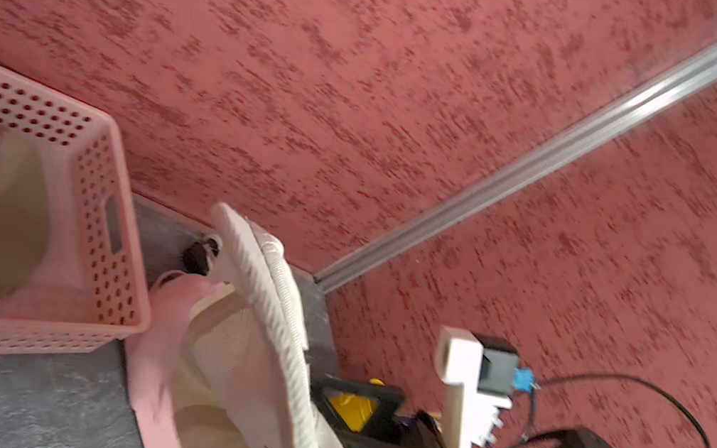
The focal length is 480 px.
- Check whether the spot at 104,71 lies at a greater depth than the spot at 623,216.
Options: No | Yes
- No
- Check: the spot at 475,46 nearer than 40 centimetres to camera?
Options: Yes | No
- No
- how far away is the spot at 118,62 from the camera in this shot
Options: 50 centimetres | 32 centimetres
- 50 centimetres
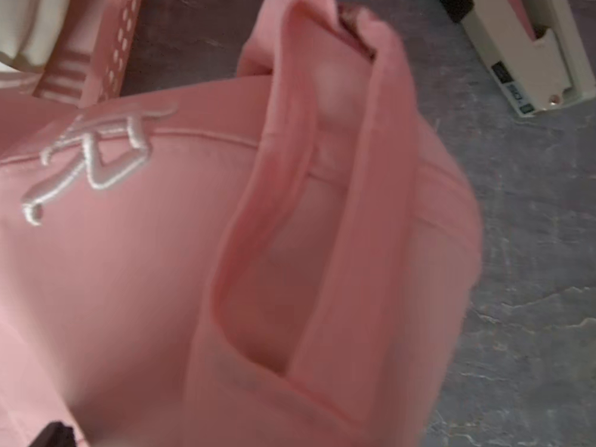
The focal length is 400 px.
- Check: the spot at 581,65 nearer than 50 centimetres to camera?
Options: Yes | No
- Yes
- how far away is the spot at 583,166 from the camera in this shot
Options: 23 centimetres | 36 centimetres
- 36 centimetres
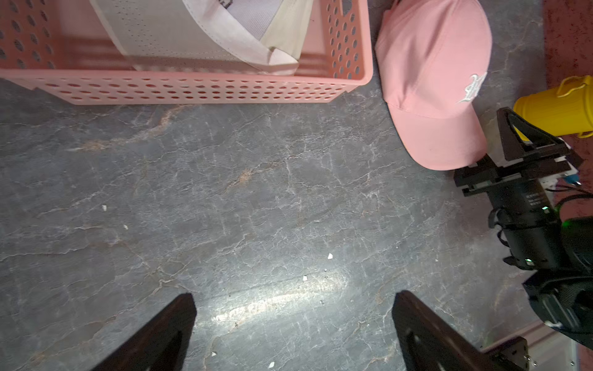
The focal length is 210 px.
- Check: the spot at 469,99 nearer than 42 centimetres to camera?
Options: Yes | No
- Yes
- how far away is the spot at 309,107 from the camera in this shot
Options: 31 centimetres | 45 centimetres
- 31 centimetres
